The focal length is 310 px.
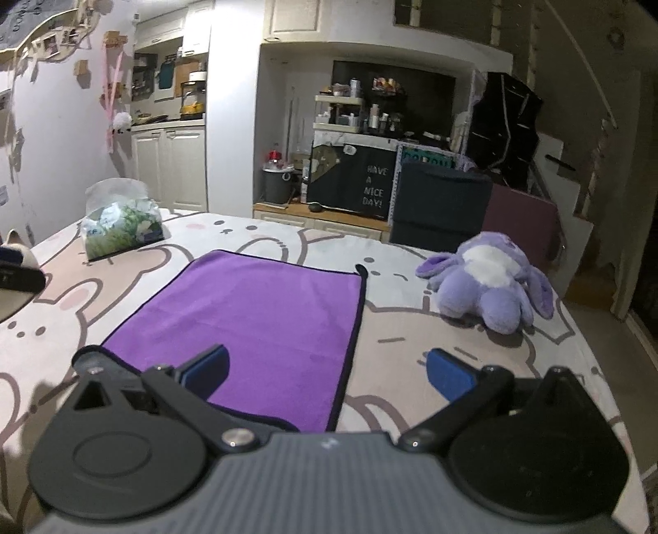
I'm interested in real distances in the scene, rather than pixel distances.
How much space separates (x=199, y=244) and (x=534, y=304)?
0.640m

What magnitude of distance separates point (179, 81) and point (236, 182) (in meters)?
1.439

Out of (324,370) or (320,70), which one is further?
(320,70)

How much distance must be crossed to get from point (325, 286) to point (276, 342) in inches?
5.55

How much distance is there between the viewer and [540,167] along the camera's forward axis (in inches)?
62.61

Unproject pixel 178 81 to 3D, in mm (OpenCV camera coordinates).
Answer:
(-1499, -1958, 2306)

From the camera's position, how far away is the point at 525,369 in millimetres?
340

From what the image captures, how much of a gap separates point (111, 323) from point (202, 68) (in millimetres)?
2682

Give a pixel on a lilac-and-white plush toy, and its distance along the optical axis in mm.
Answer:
[491,279], 406 mm

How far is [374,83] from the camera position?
178.3 centimetres

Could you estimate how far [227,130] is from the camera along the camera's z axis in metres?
2.023

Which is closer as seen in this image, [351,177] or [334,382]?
[334,382]

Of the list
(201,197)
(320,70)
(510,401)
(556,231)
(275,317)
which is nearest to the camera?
(510,401)

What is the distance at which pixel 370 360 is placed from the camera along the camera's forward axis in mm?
349

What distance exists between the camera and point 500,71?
1361 millimetres

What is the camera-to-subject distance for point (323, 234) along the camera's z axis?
2.100ft

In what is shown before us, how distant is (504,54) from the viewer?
50.61 inches

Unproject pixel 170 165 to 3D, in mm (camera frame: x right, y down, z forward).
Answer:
(-1398, -994, 2302)
